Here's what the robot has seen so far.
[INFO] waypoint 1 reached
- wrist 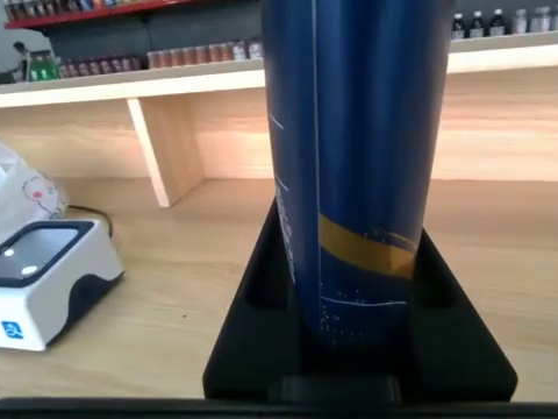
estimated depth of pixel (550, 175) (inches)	18.0
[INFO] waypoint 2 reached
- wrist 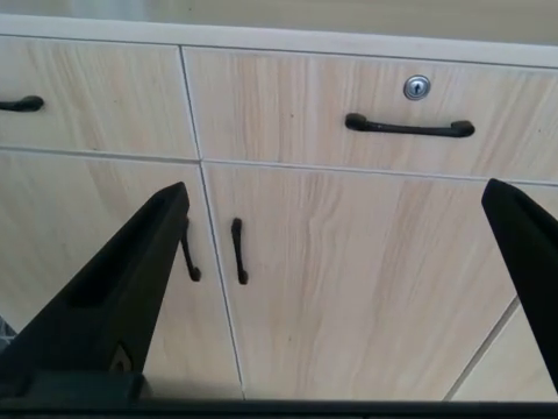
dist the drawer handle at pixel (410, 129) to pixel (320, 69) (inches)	4.2
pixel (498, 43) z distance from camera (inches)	12.5
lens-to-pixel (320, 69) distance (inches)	14.0
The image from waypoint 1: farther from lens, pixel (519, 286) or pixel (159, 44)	pixel (159, 44)
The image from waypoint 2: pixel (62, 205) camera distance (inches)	21.6
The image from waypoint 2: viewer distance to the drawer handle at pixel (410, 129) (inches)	14.6
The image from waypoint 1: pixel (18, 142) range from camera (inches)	29.9
